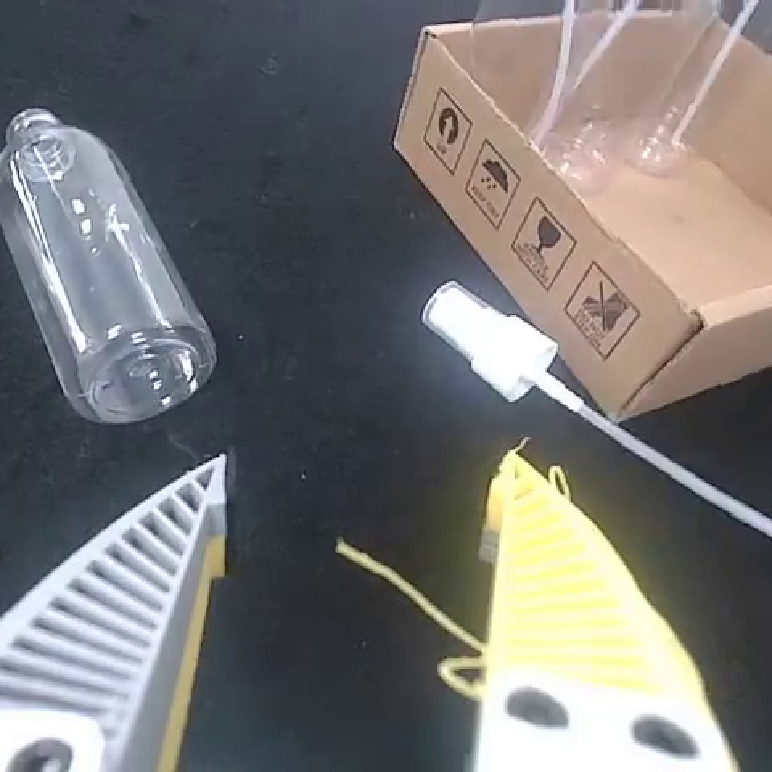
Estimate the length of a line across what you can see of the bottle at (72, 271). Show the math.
Physical size ~ 4.3 cm
Endpoints: (26, 294), (155, 230)
Apparent size = sqrt((155 - 26)**2 + (294 - 230)**2) = 144 px
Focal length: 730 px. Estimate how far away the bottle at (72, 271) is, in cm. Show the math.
Depth = focal length * physical size / apparent size = 730 * 4.3 / 144 = 21.8 cm
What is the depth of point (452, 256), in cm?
28.2
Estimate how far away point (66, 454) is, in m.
0.21
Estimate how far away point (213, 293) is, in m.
0.25
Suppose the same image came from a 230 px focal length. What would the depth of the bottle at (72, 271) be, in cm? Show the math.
Depth = focal length * physical size / apparent size = 230 * 4.3 / 144 = 6.9 cm
